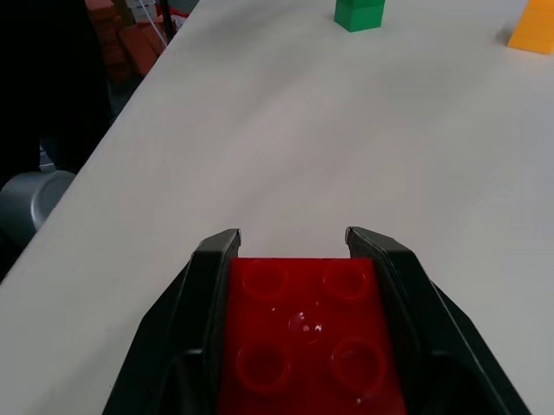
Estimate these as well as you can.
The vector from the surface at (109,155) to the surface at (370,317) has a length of 6.9 inches.
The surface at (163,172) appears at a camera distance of 7.2 inches.
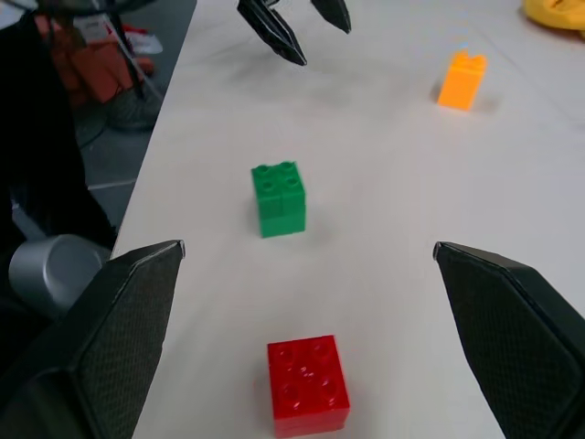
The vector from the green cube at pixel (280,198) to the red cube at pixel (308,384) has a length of 4.4 inches.
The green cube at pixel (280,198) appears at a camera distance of 8.8 inches.
